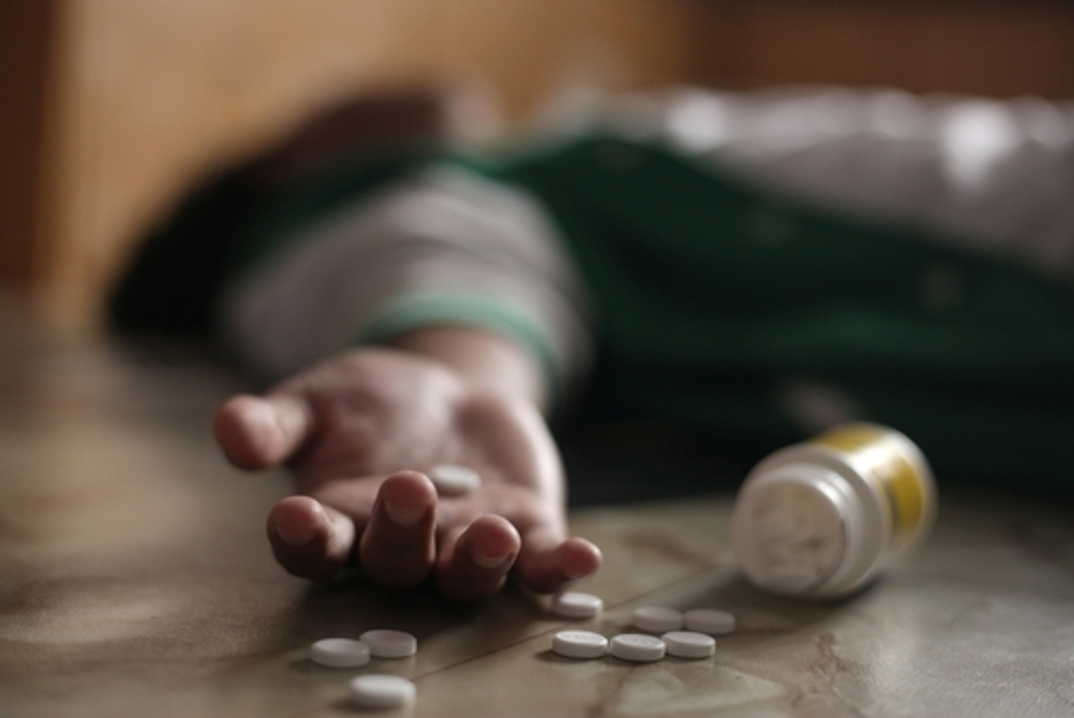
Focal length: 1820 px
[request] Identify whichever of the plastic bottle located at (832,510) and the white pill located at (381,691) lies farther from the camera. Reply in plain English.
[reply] The plastic bottle is further away.
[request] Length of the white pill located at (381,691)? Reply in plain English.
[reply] Somewhere around 1.6 centimeters.
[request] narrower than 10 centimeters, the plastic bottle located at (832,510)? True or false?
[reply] true
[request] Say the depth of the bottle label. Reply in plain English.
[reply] I'd say 56.0 centimeters.
